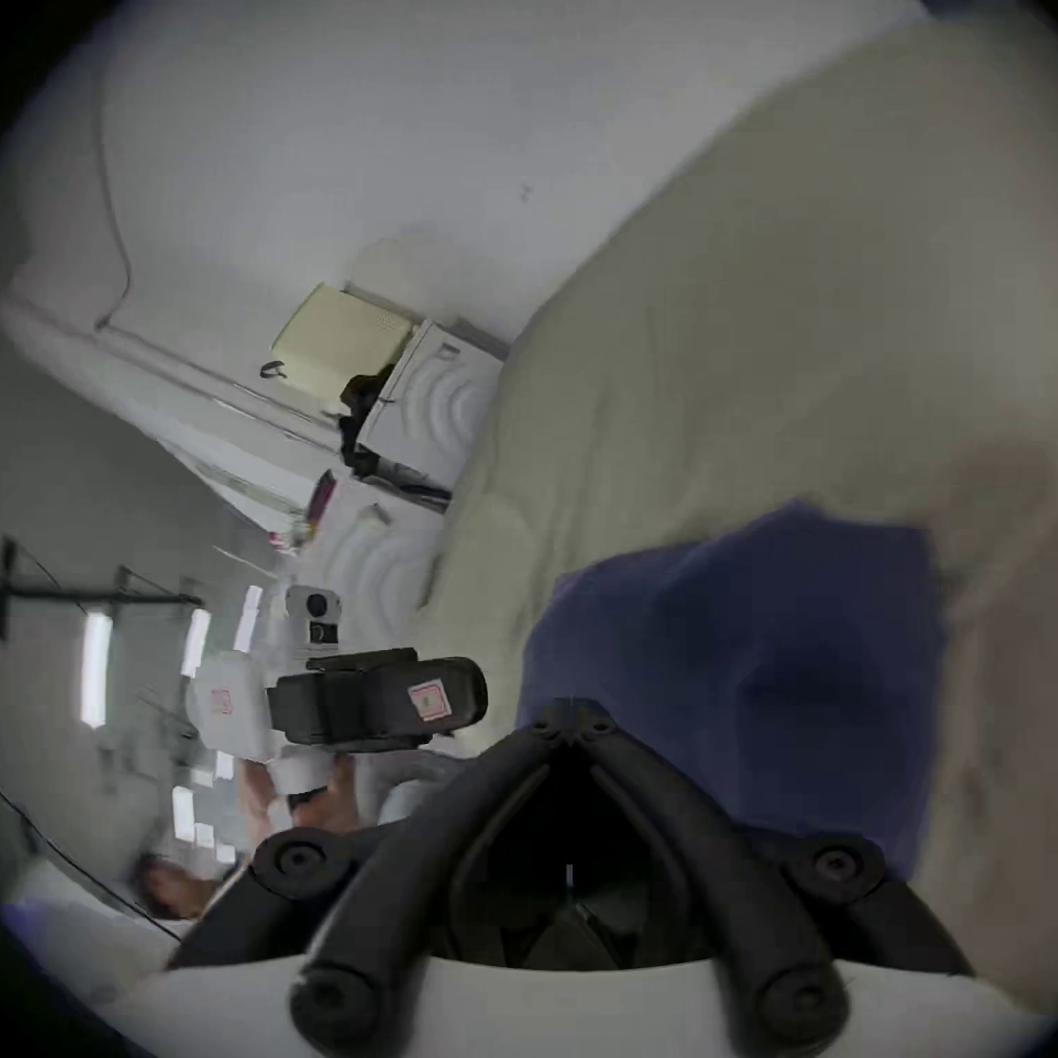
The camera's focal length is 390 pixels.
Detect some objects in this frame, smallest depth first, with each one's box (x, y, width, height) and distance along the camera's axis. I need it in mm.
1. white wavy-front cabinet: [293, 479, 151, 173]; 1054 mm
2. black cloth item: [338, 364, 55, 115]; 1121 mm
3. white wavy-front cabinet: [358, 323, 144, 167]; 1209 mm

